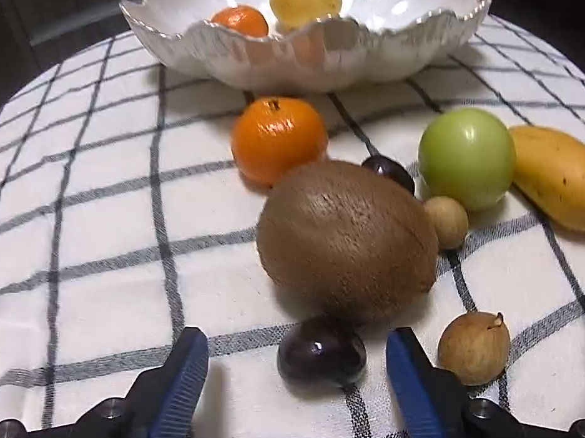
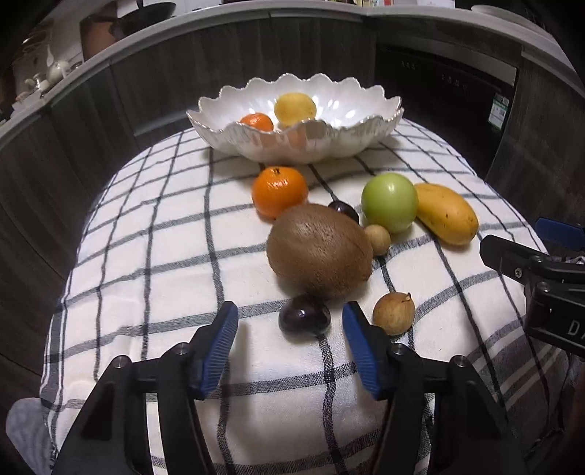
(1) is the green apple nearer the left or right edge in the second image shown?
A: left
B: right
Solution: B: right
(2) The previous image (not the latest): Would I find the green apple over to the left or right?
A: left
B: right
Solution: B: right
